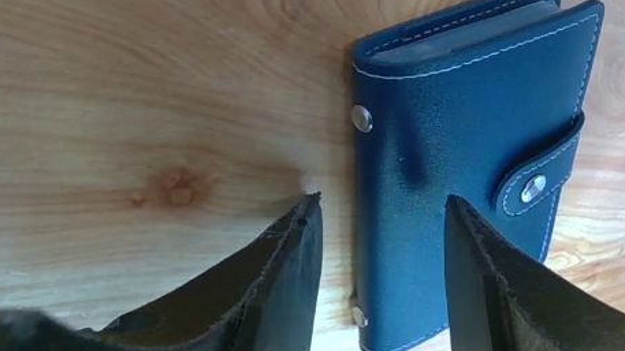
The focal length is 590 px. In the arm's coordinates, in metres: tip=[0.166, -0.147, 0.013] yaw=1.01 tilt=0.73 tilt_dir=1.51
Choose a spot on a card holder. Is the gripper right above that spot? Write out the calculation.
Card holder: pixel (469, 74)
Spot straight below the gripper: (379, 204)
Offset right in the image ≈ 0.021 m
Offset up in the image ≈ 0.034 m
Image right, in the arm's axes = (cos(yaw), sin(yaw)) = (cos(1.01), sin(1.01)) = (0.532, 0.847)
Image up, in the arm's axes = (-sin(yaw), cos(yaw)) = (-0.847, 0.532)
Move = offset right × image right + offset up × image up = 0.021 × (0.532, 0.847) + 0.034 × (-0.847, 0.532) = (-0.018, 0.036) m
Target = tip + move = (0.166, -0.147) + (-0.018, 0.036) = (0.148, -0.111) m
Distance to move = √((-0.018)² + 0.036²) = 0.040 m
Lined up (within 0.02 m)? 0.040 ≥ 0.02, so no
